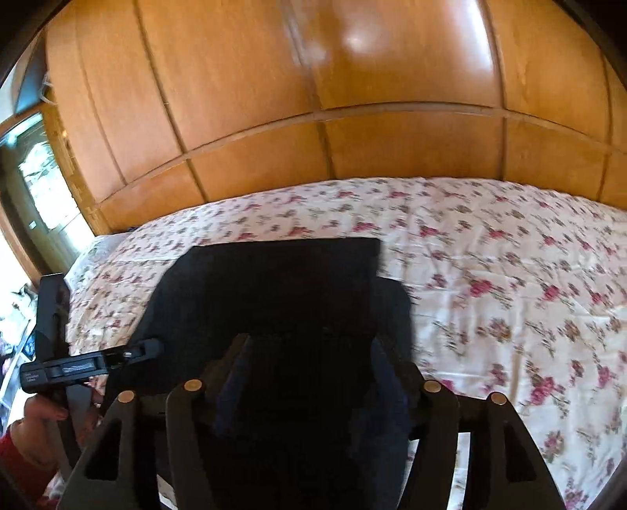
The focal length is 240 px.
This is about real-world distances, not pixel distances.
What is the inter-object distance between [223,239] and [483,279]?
41.4cm

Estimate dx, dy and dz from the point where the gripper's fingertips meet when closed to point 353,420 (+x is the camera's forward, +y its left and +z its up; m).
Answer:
(0.019, -0.029, -0.070)

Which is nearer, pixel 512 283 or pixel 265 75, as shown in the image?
pixel 512 283

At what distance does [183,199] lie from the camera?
2.204 feet

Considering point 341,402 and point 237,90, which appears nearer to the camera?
point 341,402

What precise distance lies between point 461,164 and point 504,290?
33.6 cm

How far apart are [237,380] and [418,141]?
1.648 ft

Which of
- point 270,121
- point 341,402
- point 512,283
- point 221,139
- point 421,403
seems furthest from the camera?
point 221,139

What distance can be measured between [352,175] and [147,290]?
0.48 meters

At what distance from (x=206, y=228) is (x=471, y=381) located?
52.4 centimetres

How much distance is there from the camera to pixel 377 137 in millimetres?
422

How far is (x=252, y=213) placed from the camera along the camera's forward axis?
468mm

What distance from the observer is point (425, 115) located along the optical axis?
1.169 ft

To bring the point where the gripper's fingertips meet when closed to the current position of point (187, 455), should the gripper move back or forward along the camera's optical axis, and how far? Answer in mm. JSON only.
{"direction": "back", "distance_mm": 87}

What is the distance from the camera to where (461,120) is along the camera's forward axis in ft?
1.10

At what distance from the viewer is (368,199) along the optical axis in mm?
395

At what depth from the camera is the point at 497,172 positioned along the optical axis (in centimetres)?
37.3

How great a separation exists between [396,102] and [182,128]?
1.752ft

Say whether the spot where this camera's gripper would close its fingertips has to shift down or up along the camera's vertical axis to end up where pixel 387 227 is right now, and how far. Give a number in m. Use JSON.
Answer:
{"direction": "up", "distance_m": 0.099}

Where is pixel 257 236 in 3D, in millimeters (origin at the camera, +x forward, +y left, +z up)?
(395, 92, 60)

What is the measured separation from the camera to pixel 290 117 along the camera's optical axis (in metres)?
0.44

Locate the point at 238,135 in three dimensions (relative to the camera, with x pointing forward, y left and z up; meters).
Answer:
(0.493, 0.175, 0.327)

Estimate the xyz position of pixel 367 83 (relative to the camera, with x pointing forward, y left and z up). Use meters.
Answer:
(0.345, -0.107, 0.359)

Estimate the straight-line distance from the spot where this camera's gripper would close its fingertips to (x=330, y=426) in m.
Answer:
0.08

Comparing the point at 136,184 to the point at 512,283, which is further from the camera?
the point at 136,184

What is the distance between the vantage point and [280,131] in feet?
1.53

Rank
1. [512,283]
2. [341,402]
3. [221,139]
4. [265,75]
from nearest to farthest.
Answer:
[341,402]
[512,283]
[265,75]
[221,139]
